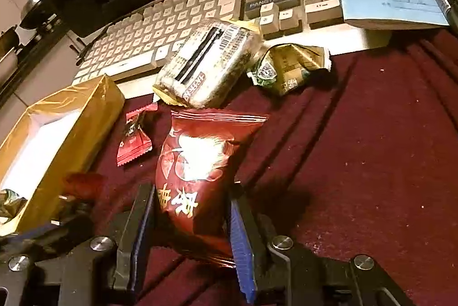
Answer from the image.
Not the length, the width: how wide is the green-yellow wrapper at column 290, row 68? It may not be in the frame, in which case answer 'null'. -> The span of the green-yellow wrapper at column 290, row 68 from edge to edge is 33 mm.
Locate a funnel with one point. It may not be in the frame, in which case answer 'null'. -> null
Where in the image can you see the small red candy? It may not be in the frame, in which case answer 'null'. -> column 133, row 141
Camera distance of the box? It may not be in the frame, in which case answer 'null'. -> Measured from the camera, the box is 270 mm away.
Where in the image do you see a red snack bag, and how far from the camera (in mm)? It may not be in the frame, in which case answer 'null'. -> column 200, row 170, 108 mm
